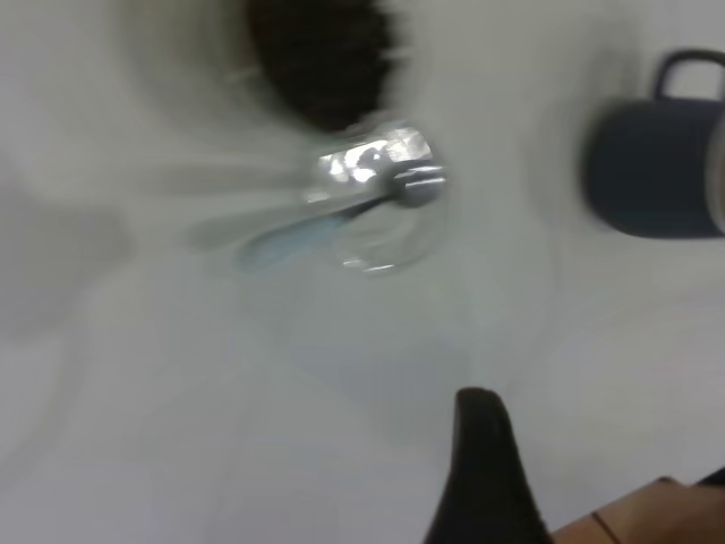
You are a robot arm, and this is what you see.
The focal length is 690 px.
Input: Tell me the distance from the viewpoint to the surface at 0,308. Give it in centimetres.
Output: 27.7 centimeters.
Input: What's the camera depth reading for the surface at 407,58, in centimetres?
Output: 38.0 centimeters.
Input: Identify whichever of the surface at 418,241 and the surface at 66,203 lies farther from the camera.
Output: The surface at 418,241.
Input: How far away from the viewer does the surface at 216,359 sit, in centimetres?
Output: 33.5 centimeters.
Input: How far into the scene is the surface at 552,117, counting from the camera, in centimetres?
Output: 45.5 centimeters.
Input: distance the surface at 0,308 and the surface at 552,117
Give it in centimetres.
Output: 34.0 centimeters.
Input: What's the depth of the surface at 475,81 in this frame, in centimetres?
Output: 41.1 centimeters.
